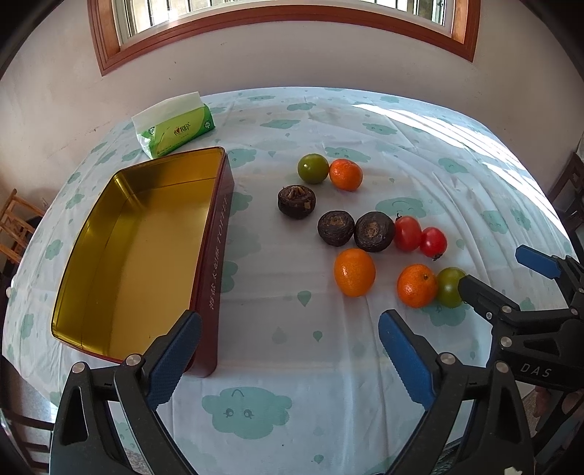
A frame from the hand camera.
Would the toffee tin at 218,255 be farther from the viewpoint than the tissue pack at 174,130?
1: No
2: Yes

1

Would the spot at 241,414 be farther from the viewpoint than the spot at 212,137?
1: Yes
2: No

2

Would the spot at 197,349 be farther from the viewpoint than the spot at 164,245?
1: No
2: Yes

1

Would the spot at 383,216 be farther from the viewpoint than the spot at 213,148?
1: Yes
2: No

2

